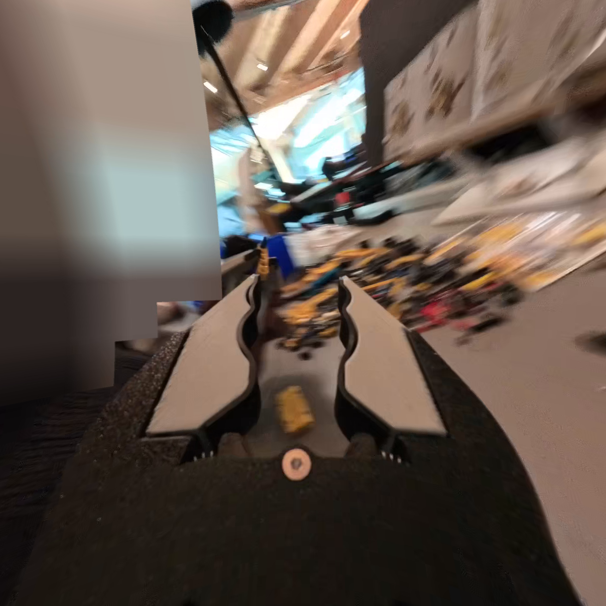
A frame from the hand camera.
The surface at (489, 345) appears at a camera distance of 21.9 centimetres.
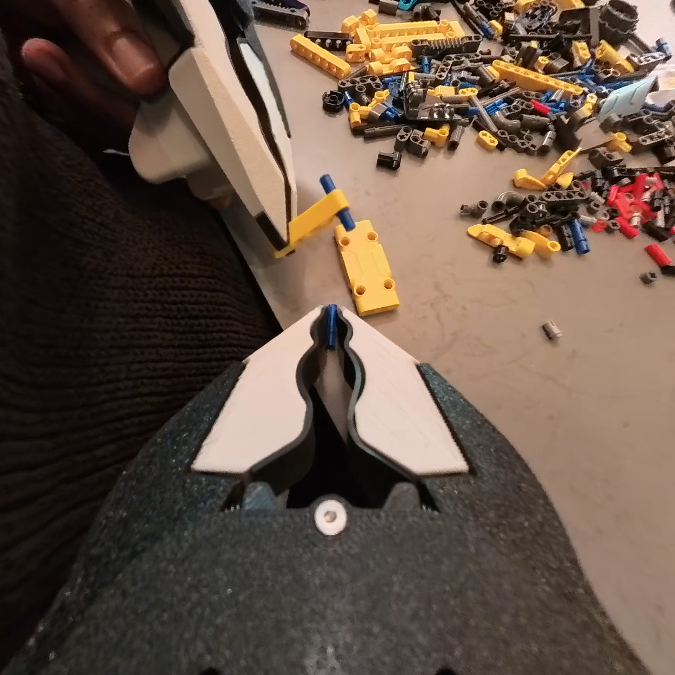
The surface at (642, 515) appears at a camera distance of 13.2 centimetres.
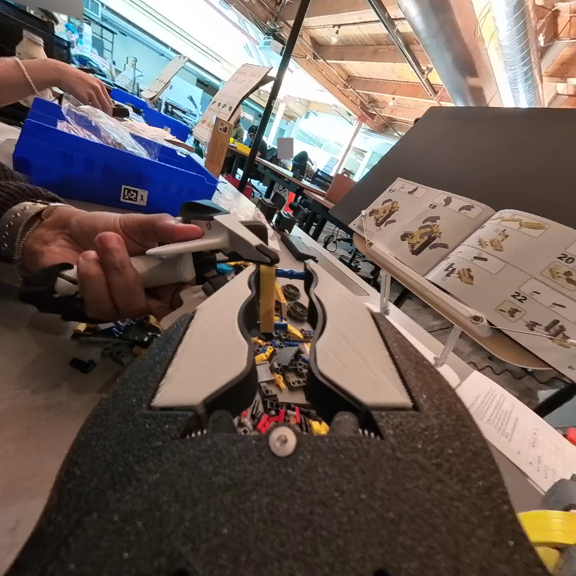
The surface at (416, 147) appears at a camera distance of 46.2 centimetres.
